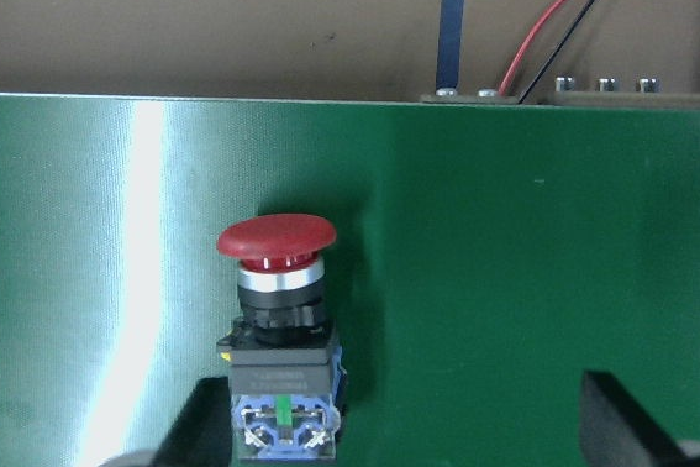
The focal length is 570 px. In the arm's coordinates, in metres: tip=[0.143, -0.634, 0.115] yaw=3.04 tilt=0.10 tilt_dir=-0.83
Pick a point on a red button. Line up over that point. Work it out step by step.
Red button: pixel (280, 241)
Going straight down, the gripper lands at: (402, 331)
Offset right in the image ≈ -0.038 m
Offset up in the image ≈ 0.037 m
Image right, in the arm's axes = (cos(yaw), sin(yaw)) = (cos(3.04), sin(3.04)) = (-0.995, 0.101)
Image up, in the arm's axes = (-sin(yaw), cos(yaw)) = (-0.101, -0.995)
Move = offset right × image right + offset up × image up = -0.038 × (-0.995, 0.101) + 0.037 × (-0.101, -0.995) = (0.034, -0.041) m
Goal = tip + move = (0.143, -0.634) + (0.034, -0.041) = (0.177, -0.675) m
Length of the move = √(0.034² + (-0.041)²) = 0.053 m
Lined up to begin with (within 0.02 m)? 0.053 ≥ 0.02, so no
